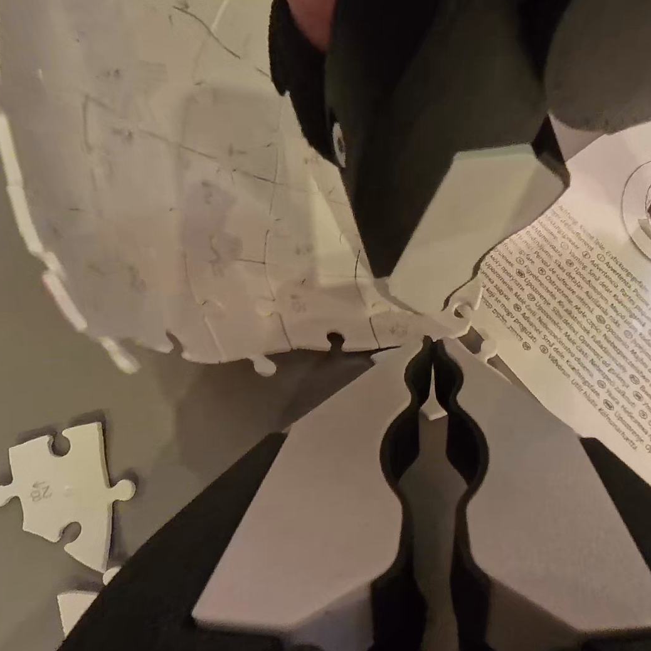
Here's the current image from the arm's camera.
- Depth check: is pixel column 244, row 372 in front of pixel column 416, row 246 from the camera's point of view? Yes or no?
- No.
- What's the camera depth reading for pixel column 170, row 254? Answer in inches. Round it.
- 5 inches.
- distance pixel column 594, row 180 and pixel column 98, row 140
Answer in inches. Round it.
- 6 inches.
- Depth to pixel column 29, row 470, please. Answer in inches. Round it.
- 6 inches.
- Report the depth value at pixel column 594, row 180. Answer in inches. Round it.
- 7 inches.
